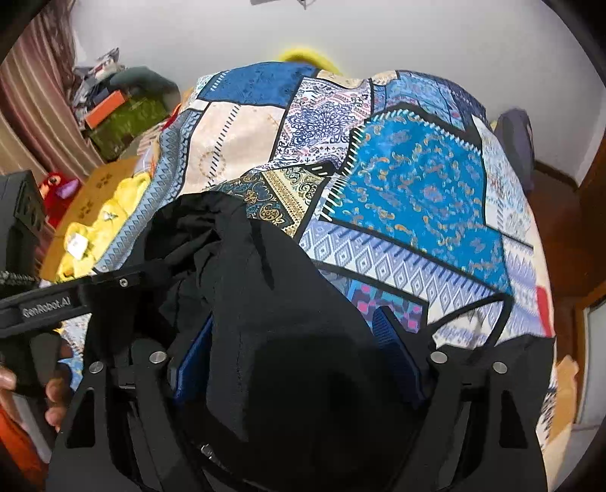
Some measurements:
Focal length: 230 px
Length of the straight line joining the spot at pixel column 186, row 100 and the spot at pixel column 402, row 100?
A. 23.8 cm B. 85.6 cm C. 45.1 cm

C. 45.1 cm

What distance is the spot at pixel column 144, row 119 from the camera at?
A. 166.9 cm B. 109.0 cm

B. 109.0 cm

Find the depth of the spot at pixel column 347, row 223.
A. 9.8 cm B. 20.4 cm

B. 20.4 cm

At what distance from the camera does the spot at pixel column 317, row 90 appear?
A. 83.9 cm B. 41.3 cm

B. 41.3 cm

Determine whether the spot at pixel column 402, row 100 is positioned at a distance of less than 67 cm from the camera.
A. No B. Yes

B. Yes

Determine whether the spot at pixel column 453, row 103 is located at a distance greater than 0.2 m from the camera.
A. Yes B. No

A. Yes

